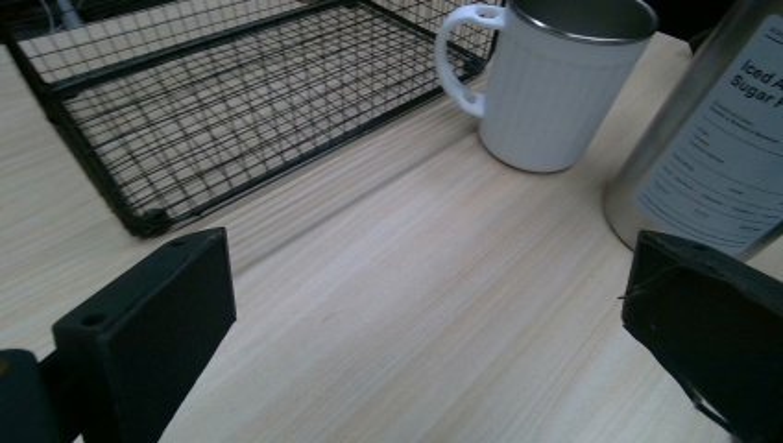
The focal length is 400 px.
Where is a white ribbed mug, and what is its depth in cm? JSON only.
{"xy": [556, 83], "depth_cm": 23.3}
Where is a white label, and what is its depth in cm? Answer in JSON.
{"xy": [721, 176], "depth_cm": 19.1}
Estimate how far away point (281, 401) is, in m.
0.18
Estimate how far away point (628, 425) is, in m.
0.18
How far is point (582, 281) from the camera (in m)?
0.23
